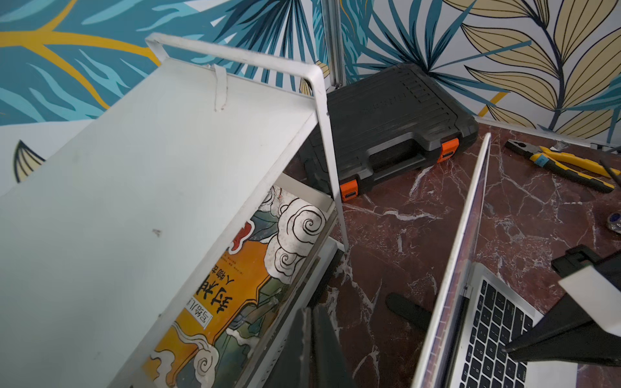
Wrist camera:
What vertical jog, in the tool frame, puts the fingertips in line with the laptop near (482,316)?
down: 6.3 in
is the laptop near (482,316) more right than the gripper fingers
yes
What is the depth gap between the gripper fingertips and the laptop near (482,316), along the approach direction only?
4.4 in
